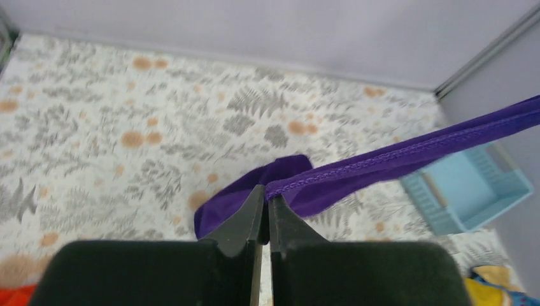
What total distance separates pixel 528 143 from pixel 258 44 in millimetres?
726

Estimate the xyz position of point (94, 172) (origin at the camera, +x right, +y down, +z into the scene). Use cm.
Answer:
(-31.6, 3.0, 48.6)

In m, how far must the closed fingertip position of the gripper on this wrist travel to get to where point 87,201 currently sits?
0.444

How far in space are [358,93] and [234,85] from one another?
14.05 inches

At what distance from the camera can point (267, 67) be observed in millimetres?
730

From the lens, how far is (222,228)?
0.088 metres

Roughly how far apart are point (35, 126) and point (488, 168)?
1.051 meters

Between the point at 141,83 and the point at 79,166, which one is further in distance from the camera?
the point at 141,83

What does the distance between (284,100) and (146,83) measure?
32.2 cm

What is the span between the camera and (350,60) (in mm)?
762

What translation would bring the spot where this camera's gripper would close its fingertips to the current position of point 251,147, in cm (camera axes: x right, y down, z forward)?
(-4.0, -3.7, 45.3)

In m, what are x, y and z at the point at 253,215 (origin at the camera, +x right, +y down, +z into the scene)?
(-0.006, 0.022, 0.099)

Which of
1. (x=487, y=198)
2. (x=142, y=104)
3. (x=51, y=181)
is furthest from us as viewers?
(x=487, y=198)

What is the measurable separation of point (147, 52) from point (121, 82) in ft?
0.353

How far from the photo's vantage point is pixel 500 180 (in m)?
0.713

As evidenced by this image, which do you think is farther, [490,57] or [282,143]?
[490,57]

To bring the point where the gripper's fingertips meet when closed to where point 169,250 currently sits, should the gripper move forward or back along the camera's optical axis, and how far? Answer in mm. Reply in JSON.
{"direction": "back", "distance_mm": 116}

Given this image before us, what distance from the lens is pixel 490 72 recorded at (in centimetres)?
77.9

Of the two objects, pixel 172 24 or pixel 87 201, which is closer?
pixel 87 201

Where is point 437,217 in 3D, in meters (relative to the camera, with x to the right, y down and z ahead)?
(0.370, 0.139, 0.606)

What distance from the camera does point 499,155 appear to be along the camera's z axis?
0.707 meters

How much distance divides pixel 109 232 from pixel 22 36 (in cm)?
47.2

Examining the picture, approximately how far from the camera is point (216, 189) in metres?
0.535

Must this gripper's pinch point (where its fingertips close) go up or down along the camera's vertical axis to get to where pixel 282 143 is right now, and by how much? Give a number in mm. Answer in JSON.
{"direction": "up", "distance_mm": 47}

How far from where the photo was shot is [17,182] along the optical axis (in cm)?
44.6

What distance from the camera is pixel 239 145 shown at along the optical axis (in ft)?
1.953

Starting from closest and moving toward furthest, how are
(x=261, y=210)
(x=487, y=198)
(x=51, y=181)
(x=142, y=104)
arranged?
(x=261, y=210) < (x=51, y=181) < (x=142, y=104) < (x=487, y=198)
